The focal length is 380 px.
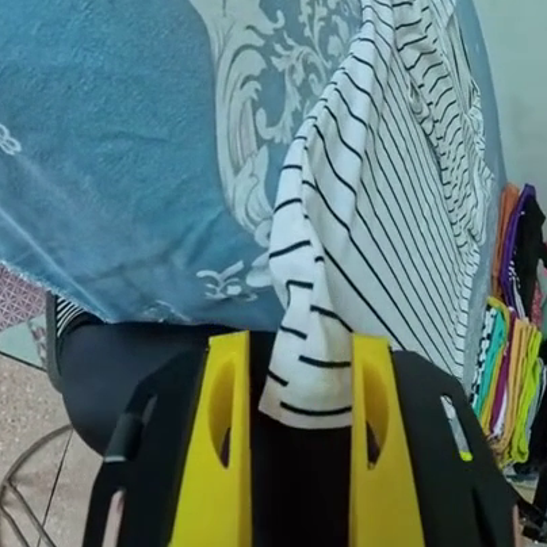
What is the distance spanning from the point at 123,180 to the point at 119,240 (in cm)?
6.7

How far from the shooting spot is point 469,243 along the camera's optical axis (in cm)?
86.2

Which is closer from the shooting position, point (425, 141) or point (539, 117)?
point (425, 141)

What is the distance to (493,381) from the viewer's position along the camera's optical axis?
3.525 feet

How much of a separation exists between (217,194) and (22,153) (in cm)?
12.6

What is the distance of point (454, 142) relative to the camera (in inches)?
28.63

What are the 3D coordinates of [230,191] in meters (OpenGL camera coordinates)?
(-0.028, 0.054, -0.249)

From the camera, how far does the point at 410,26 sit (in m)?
0.492

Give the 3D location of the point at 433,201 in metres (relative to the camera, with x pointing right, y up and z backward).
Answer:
(0.273, 0.133, -0.625)

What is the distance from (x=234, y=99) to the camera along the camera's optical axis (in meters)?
0.238

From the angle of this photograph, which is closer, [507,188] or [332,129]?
[332,129]

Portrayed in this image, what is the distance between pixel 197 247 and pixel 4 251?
0.918 feet

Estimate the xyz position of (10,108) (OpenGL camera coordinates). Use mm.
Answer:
(-138, 94, -169)

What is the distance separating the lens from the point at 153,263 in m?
0.299

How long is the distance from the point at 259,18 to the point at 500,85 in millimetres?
1467

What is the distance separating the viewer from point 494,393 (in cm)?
105.3

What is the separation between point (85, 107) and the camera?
18.0cm

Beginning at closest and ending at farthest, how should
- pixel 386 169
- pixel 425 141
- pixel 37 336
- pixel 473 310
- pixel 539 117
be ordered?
pixel 386 169, pixel 425 141, pixel 37 336, pixel 473 310, pixel 539 117

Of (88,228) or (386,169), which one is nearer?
(88,228)

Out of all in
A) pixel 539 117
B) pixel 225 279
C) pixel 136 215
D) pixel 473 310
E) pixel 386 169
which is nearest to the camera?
pixel 136 215

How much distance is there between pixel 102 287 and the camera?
0.375 meters

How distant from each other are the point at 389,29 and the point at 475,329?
944 millimetres

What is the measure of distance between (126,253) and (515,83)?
5.228 ft
